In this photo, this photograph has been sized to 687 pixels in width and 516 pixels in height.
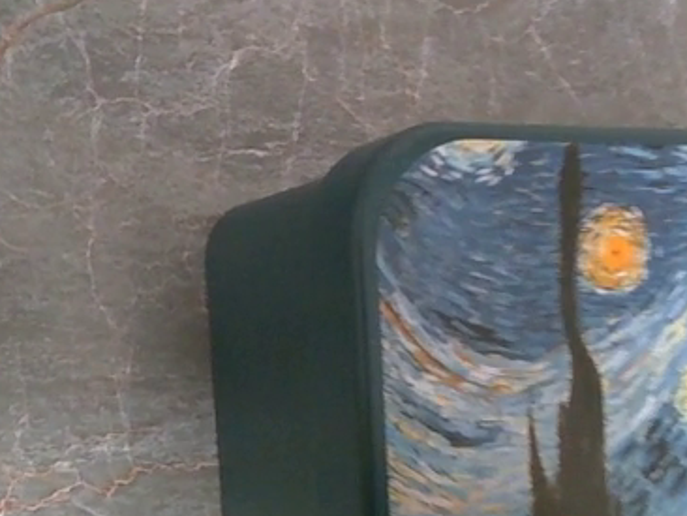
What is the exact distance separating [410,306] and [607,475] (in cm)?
4.1

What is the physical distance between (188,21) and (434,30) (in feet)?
0.199

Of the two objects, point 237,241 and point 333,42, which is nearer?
point 237,241

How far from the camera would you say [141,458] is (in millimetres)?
147

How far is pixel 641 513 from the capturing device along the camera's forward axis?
0.349 ft

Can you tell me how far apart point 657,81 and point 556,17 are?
39mm

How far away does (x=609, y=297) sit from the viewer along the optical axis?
0.343 feet

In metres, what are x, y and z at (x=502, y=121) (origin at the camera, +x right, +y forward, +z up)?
(0.040, 0.192, 0.034)

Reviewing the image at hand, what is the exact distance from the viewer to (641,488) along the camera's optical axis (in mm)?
106

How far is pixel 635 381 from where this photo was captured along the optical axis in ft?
0.349

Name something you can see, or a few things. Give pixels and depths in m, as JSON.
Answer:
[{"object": "box", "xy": [618, 434], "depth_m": 0.105}]

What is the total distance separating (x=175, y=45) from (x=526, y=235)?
91 millimetres

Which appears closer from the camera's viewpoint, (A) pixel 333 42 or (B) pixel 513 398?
(B) pixel 513 398

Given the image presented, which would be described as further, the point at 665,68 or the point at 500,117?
the point at 665,68

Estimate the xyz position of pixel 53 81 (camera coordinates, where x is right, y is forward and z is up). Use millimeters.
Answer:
(-56, 143, 34)

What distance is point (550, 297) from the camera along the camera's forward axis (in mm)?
100

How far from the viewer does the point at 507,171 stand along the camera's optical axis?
9.7 cm

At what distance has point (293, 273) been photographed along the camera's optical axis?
4.20 inches
